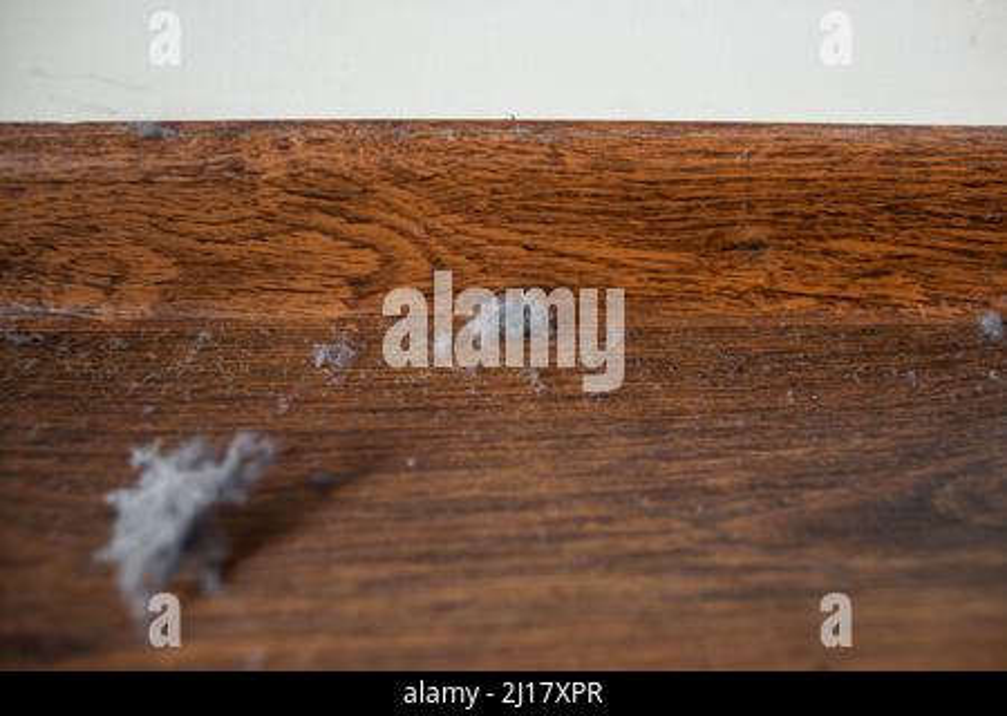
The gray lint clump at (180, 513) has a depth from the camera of 6.1 inches.
